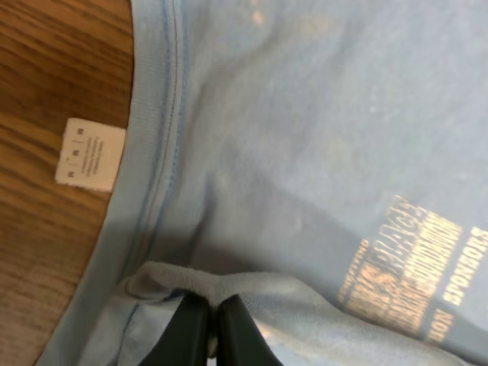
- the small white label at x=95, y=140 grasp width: 2 centimetres
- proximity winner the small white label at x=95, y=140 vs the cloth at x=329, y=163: The small white label
